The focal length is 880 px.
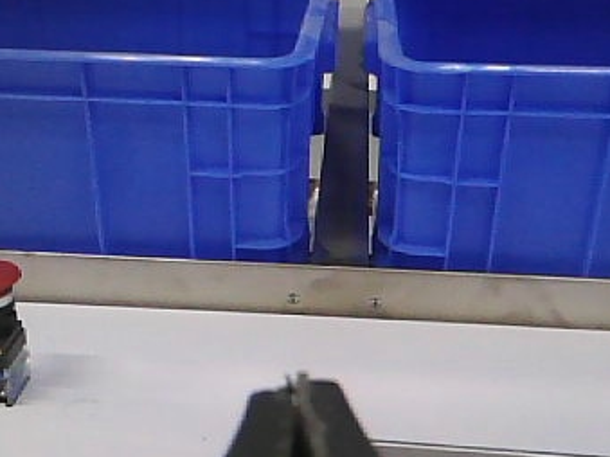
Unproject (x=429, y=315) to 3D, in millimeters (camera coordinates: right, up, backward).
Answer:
(84, -59, -603)

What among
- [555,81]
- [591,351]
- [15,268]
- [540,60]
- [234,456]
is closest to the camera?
[234,456]

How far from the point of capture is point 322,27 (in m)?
0.588

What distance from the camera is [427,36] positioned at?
2.699 feet

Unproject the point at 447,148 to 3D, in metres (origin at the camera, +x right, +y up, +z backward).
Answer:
(0.089, 0.050, -0.555)

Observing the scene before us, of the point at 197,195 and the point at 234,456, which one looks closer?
the point at 234,456

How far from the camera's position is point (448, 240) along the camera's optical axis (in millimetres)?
586

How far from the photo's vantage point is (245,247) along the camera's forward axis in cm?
60.2

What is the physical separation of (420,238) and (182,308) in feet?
0.557

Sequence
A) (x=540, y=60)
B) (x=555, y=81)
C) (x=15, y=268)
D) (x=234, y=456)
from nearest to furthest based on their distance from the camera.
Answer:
(x=234, y=456), (x=15, y=268), (x=555, y=81), (x=540, y=60)

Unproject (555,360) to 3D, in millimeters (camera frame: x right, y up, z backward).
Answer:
(154, -81, -554)

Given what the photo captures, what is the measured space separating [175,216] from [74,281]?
8.7 cm

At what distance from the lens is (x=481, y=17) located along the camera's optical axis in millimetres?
810

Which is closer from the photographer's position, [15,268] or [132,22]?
[15,268]

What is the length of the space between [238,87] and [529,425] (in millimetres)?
259

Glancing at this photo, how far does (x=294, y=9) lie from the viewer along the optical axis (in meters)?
0.823

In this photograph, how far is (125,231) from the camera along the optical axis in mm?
607

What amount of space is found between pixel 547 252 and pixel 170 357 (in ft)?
0.833

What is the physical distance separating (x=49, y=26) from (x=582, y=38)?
50.0 cm

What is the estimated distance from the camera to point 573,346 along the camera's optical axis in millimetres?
571

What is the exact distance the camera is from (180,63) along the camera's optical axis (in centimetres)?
53.7

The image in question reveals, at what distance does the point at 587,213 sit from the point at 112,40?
0.492 meters

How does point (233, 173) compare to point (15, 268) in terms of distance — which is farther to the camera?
point (233, 173)
